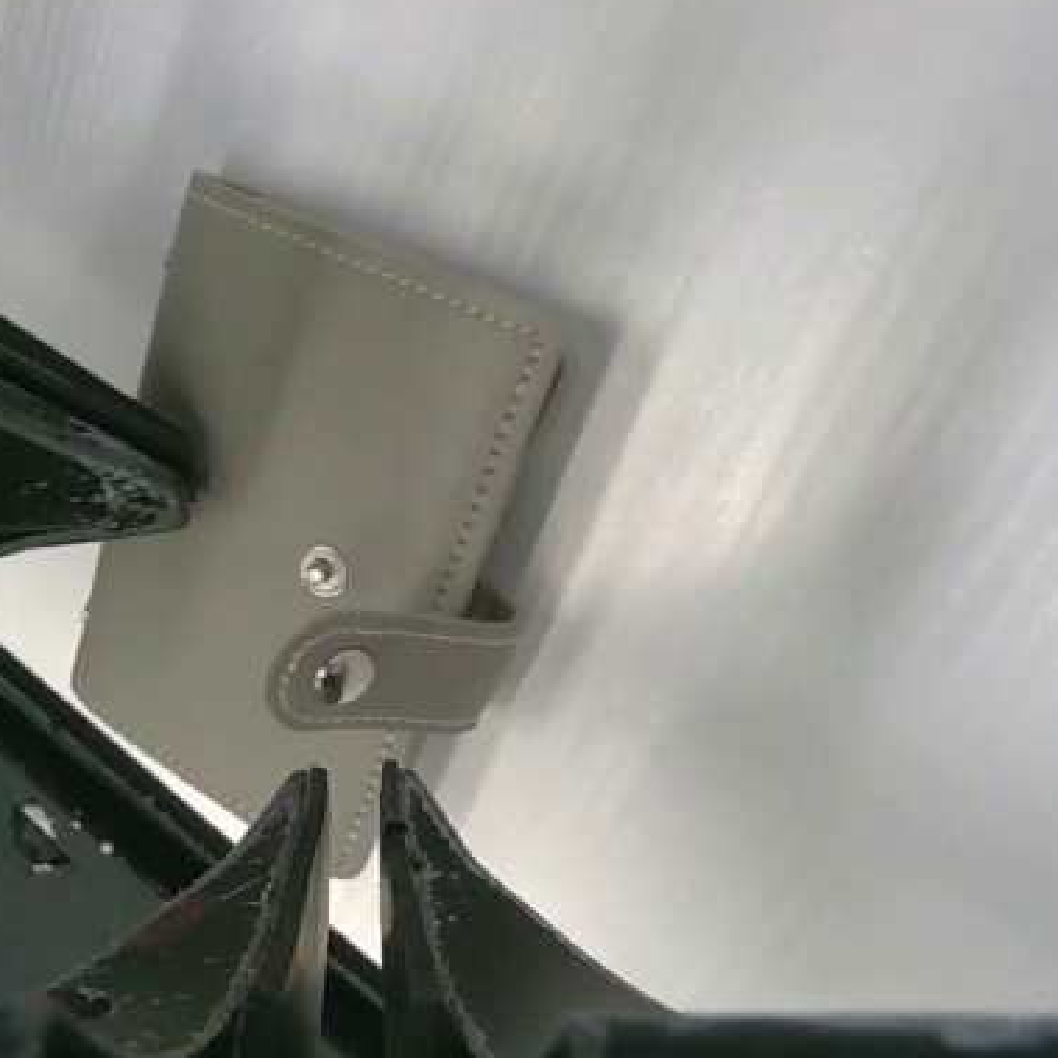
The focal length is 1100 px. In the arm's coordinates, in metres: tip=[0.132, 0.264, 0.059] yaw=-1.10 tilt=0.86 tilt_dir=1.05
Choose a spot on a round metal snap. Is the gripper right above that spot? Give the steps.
Round metal snap: pixel (347, 674)
Where the gripper would land: (473, 734)
Gap right in the picture ≈ -0.009 m
Gap up in the picture ≈ 0.013 m
Picture right, in the arm's axes = (cos(yaw), sin(yaw)) = (cos(-1.10), sin(-1.10)) = (0.454, -0.891)
Picture up, in the arm's axes = (-sin(yaw), cos(yaw)) = (0.891, 0.454)
Move = gap right × picture right + gap up × picture up = -0.009 × (0.454, -0.891) + 0.013 × (0.891, 0.454) = (0.007, 0.014) m
New position = tip + move = (0.132, 0.264) + (0.007, 0.014) = (0.139, 0.278) m
Length of the move = √(0.007² + 0.014²) = 0.016 m
Lined up (within 0.02 m)? 0.016 < 0.02, so yes
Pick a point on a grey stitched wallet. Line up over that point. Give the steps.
Grey stitched wallet: pixel (361, 389)
Where the gripper would land: (473, 734)
Gap right in the picture ≈ -0.017 m
Gap up in the picture ≈ 0.055 m
Picture right, in the arm's axes = (cos(yaw), sin(yaw)) = (cos(-1.10), sin(-1.10)) = (0.454, -0.891)
Picture up, in the arm's axes = (-sin(yaw), cos(yaw)) = (0.891, 0.454)
Move = gap right × picture right + gap up × picture up = -0.017 × (0.454, -0.891) + 0.055 × (0.891, 0.454) = (0.041, 0.040) m
New position = tip + move = (0.132, 0.264) + (0.041, 0.040) = (0.173, 0.304) m
Length of the move = √(0.041² + 0.040²) = 0.057 m
Already lined up (within 0.02 m)? 0.057 ≥ 0.02, so no
